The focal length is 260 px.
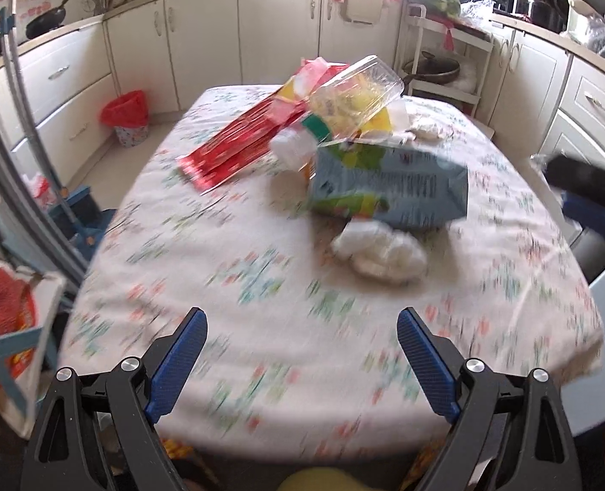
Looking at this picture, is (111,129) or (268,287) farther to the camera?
(111,129)

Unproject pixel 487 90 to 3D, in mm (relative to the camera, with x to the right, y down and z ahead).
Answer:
(821, -681, 792)

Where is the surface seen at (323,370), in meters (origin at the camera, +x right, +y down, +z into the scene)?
(0.012, 0.069, 0.133)

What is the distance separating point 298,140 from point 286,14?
1.11 m

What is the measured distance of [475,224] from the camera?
0.694ft

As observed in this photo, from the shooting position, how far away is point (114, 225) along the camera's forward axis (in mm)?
194

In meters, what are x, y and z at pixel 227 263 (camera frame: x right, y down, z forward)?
(-0.052, 0.013, 0.177)

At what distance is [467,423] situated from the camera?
0.147ft

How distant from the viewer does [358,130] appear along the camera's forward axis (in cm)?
25.7

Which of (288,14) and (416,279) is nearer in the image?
(416,279)

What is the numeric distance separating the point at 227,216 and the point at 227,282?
0.209 ft

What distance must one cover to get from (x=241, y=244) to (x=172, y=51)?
1.34m

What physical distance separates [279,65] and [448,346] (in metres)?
1.32

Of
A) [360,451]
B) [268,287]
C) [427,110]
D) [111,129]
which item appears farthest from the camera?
[111,129]

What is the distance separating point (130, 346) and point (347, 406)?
0.13 m

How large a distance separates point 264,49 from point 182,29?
42.9 cm

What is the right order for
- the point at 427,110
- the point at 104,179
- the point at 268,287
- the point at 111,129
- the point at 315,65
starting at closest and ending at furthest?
the point at 268,287 < the point at 315,65 < the point at 427,110 < the point at 104,179 < the point at 111,129

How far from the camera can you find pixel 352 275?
17.5 cm

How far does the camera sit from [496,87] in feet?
2.38

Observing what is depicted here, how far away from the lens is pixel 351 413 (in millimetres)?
116

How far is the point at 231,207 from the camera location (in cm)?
21.4

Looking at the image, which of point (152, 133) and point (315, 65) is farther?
point (152, 133)

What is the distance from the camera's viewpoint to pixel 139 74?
97.0 centimetres
